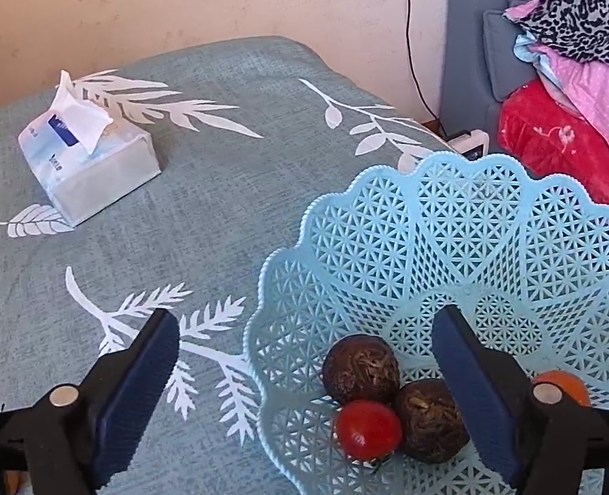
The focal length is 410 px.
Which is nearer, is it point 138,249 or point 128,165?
point 138,249

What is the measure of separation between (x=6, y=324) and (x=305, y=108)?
325mm

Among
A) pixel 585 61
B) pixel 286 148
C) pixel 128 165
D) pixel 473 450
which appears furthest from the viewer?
pixel 585 61

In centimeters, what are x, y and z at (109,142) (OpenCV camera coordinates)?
(-14.8, -7.6, 27.5)

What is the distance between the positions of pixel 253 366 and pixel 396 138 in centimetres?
24.9

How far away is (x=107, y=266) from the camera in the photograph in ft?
0.837

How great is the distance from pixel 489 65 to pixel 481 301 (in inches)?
51.85

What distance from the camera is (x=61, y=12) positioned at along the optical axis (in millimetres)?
761

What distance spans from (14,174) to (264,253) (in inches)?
11.23

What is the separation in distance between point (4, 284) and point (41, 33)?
2.933ft

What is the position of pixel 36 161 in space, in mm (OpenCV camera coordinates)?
(-219, -64, 274)

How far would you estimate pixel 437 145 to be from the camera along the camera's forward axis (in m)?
0.327

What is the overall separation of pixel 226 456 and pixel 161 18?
1.063 metres

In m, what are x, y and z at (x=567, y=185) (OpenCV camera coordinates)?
(0.154, -0.033, 0.200)

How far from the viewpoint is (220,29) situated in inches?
39.12

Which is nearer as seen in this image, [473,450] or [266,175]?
[473,450]

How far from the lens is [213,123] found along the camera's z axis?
37.0 cm

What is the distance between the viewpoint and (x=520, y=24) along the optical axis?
106.4cm

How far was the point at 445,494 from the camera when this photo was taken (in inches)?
5.91

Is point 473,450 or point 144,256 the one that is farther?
point 144,256

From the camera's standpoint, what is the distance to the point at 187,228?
0.281 m

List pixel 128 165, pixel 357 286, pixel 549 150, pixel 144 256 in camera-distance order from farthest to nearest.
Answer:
pixel 549 150, pixel 128 165, pixel 144 256, pixel 357 286

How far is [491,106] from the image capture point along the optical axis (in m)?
1.294
